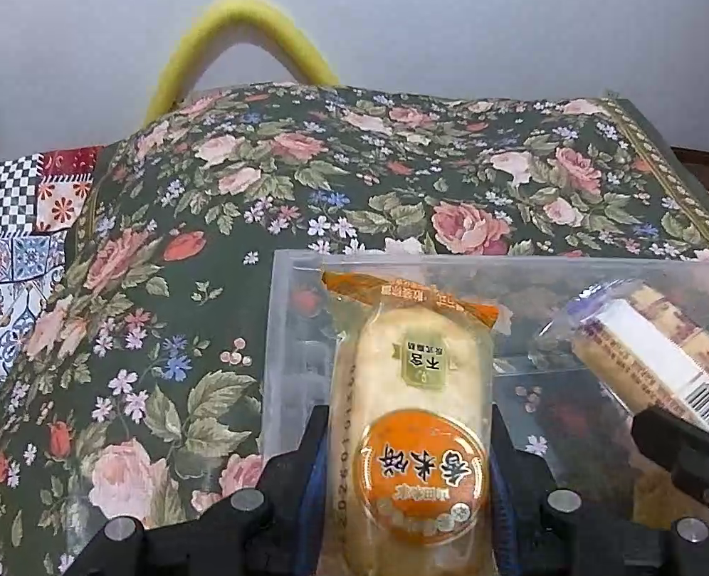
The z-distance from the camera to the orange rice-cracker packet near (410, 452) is 8.8 centimeters.
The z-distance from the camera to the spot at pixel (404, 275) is 15.9 centimeters.
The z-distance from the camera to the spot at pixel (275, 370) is 12.7 centimeters.
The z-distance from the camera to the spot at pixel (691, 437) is 9.1 centimeters.
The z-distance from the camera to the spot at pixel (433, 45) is 114.0 centimeters.
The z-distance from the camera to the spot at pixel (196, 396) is 19.3 centimeters.
